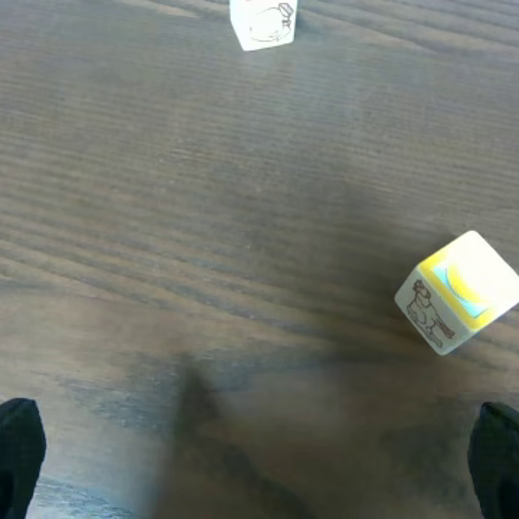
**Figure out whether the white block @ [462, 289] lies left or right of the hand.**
Right

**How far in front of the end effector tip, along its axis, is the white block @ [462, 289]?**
7 centimeters

